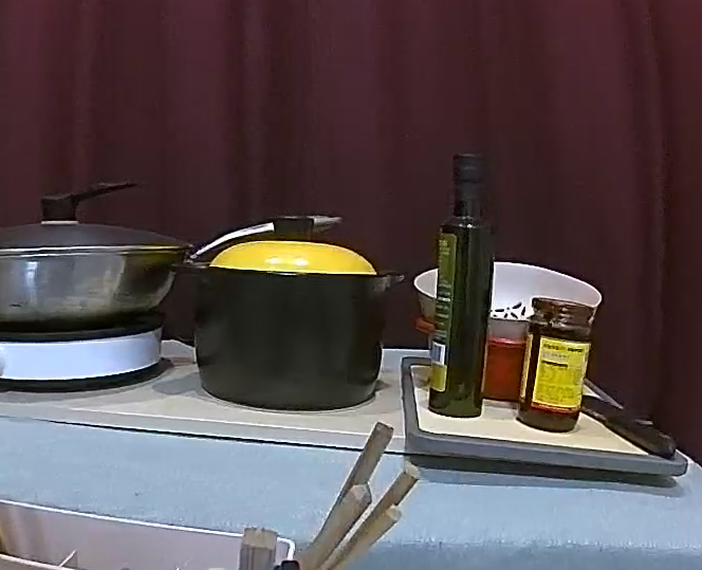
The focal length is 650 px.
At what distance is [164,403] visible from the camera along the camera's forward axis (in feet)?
2.227

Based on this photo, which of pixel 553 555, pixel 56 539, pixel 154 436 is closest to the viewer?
pixel 56 539

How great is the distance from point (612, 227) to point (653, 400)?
0.283 meters

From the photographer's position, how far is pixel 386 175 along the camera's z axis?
103.2 centimetres

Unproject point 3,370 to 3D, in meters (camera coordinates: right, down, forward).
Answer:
(-0.378, 0.082, 0.635)

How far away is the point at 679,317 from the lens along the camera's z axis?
927mm

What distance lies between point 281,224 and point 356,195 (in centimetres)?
31.4

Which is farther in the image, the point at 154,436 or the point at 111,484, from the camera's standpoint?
the point at 154,436

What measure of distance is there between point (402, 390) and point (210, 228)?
484mm

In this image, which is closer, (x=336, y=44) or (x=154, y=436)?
(x=154, y=436)

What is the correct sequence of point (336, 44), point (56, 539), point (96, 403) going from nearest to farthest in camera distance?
point (56, 539) < point (96, 403) < point (336, 44)

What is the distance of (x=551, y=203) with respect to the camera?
102.1cm

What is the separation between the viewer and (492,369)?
2.325 feet

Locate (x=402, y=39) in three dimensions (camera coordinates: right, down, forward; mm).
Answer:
(93, -406, 1016)

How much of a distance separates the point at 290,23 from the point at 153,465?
793mm

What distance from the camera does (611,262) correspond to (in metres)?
0.998

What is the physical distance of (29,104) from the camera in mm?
1054

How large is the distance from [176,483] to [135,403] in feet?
0.511

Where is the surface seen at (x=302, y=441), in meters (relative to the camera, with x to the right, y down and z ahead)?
(-0.046, 0.151, 0.616)

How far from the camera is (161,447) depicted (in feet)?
1.934

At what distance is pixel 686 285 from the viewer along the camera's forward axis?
2.980 feet

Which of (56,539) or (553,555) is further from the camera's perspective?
(553,555)

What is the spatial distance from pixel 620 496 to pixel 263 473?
1.101 feet
